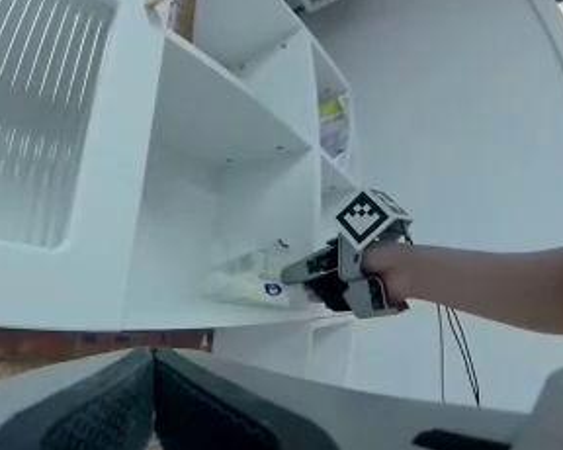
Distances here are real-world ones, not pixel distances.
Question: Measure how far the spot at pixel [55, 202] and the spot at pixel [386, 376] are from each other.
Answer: 44 inches

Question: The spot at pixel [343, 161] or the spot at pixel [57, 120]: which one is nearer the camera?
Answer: The spot at pixel [57, 120]

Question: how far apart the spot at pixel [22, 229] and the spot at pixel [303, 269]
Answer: 15 inches

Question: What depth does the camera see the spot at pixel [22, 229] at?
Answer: 6 inches

